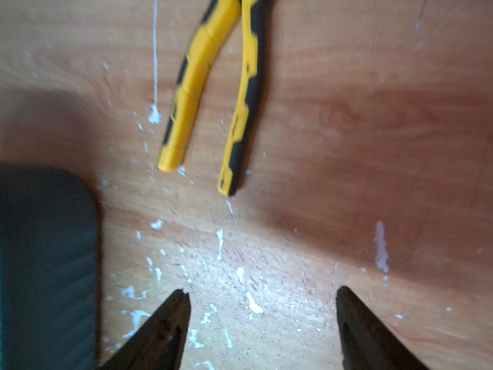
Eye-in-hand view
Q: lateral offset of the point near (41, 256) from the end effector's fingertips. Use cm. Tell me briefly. Something like 13.4 cm to the left.
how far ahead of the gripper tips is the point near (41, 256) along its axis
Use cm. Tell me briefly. Something like 3.0 cm.
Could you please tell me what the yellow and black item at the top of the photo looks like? Handles of a hand tool, perhaps pliers
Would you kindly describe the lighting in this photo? Soft light reflects off the surface, leaving a pale sheen toward the bottom and darker areas elsewhere.
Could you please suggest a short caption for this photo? Gripper above a worn wooden surface
